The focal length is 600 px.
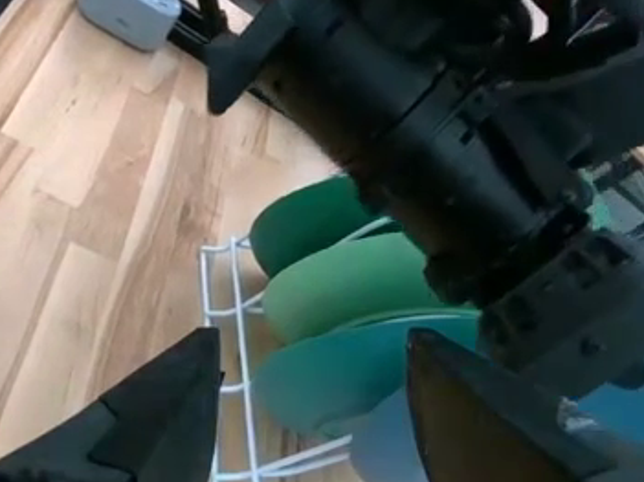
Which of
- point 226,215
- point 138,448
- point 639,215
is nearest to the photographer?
point 138,448

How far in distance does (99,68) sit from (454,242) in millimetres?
509

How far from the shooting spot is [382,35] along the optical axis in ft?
0.66

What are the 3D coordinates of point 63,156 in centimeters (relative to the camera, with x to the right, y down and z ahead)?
(-23.3, -7.6, 51.0)

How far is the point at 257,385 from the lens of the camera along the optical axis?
0.43 meters

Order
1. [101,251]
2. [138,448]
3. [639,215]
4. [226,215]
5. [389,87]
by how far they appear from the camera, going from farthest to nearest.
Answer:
1. [639,215]
2. [226,215]
3. [101,251]
4. [389,87]
5. [138,448]

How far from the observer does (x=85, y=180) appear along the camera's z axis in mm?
513

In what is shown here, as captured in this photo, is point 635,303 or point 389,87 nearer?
point 635,303

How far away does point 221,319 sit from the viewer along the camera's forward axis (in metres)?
0.53

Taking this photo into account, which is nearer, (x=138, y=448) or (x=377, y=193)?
(x=138, y=448)

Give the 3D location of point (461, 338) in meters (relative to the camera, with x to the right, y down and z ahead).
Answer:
(0.081, 0.057, 0.360)

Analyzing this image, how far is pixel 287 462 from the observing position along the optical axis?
1.419 feet

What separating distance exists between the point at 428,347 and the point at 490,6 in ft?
0.46

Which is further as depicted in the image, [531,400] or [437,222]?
[437,222]

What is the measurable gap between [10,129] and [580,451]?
1.742 feet

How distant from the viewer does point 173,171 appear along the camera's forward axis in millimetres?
598

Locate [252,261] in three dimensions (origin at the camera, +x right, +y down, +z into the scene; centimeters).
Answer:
(-7.3, 2.1, 60.0)

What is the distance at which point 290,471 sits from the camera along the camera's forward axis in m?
0.44

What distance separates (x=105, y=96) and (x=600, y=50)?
499mm

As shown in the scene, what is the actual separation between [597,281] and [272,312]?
299 millimetres

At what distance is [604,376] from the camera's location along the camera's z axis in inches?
7.00

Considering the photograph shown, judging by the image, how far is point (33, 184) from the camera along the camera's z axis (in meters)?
0.47

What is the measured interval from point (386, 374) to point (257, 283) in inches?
9.29
